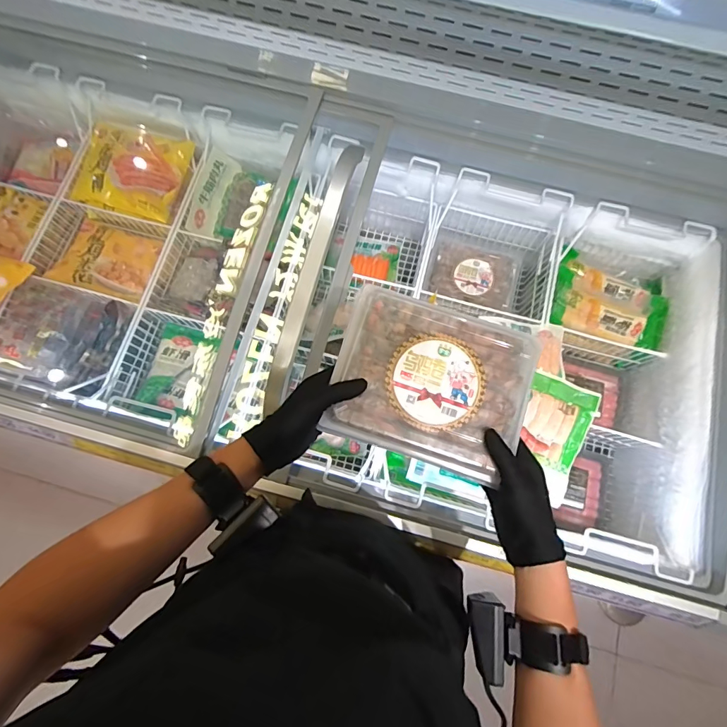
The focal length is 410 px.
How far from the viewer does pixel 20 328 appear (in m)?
0.822

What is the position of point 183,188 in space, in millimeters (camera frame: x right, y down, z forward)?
(-413, -403, 939)

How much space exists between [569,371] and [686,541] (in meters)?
0.401

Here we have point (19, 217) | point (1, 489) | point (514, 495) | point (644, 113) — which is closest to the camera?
point (514, 495)

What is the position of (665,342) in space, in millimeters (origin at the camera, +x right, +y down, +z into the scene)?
(654, -45, 886)

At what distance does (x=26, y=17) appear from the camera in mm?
788

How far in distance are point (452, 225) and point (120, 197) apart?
0.765 m

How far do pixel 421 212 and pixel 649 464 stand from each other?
73.7 centimetres

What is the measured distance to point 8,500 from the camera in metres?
1.602

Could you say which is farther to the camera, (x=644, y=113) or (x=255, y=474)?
(x=644, y=113)

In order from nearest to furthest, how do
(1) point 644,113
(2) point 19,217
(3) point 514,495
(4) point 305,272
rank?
(3) point 514,495, (4) point 305,272, (1) point 644,113, (2) point 19,217

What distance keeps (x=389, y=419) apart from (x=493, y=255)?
681 millimetres

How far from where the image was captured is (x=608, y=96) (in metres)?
0.764

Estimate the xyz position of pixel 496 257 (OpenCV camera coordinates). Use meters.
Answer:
(0.316, -0.252, 0.970)

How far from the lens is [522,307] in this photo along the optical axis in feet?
3.413

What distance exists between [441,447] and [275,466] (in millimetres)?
178

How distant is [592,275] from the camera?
0.934 meters

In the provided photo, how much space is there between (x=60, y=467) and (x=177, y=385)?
3.822ft

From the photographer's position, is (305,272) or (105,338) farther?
(105,338)

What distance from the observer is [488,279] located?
95.7cm

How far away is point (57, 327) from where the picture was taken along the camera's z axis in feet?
2.817

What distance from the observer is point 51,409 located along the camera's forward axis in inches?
27.98

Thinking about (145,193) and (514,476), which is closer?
(514,476)
